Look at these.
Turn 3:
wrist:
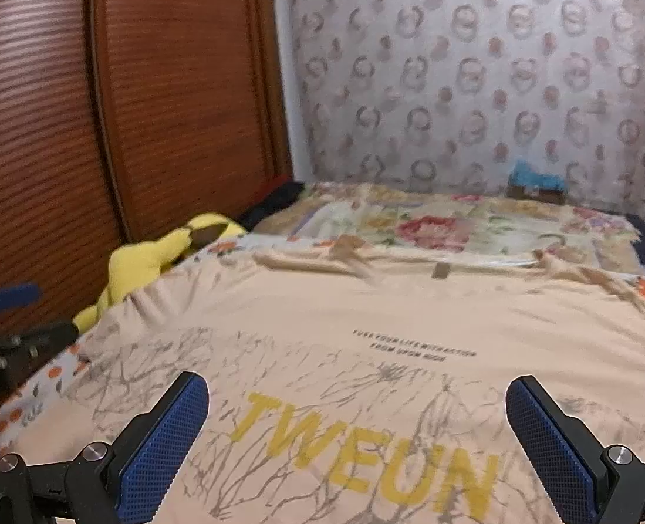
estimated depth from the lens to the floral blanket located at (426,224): 122 cm
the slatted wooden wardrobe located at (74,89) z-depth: 68 cm
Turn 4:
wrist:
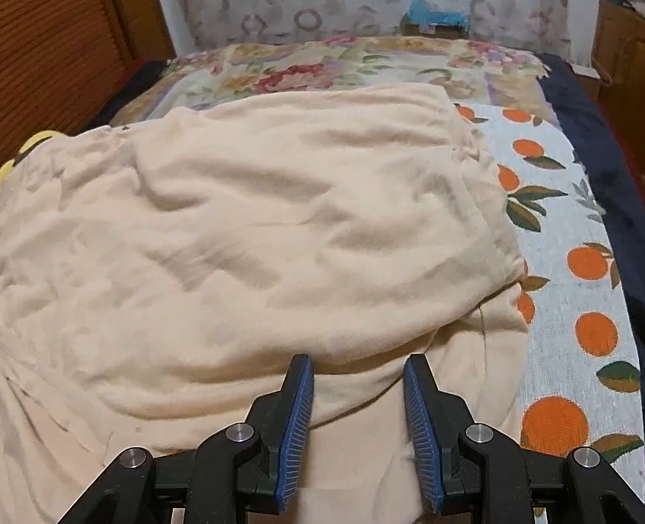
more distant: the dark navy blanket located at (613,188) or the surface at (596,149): The surface at (596,149)
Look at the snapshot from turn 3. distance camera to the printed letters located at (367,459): 20 cm
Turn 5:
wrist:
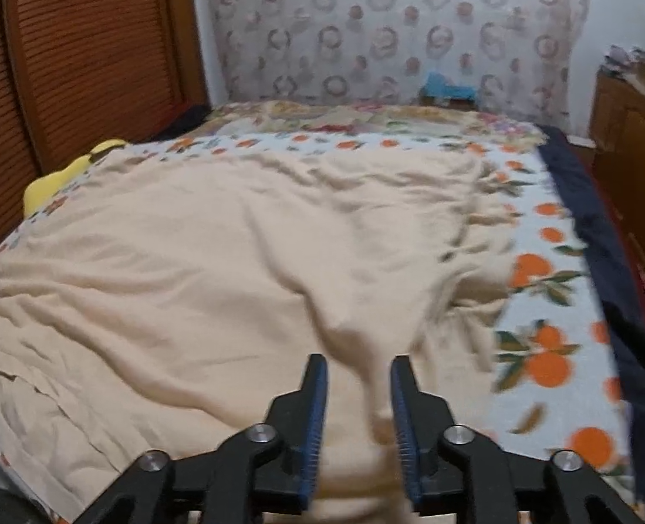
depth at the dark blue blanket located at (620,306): 47 cm
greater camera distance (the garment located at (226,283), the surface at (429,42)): The surface at (429,42)
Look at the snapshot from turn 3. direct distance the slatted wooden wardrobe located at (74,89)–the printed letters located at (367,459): 100 cm
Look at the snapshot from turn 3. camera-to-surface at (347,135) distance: 220 cm
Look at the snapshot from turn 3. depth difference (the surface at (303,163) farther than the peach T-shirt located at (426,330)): 214 cm
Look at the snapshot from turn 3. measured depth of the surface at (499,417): 20 cm
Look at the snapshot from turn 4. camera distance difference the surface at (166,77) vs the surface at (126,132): 80 cm
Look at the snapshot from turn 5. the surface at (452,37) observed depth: 164 cm
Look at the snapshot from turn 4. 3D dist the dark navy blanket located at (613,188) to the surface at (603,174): 4 cm
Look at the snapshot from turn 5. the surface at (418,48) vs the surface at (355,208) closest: The surface at (355,208)
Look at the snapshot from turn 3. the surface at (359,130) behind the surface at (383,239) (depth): 101 cm
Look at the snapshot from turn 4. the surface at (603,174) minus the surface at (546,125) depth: 33 cm
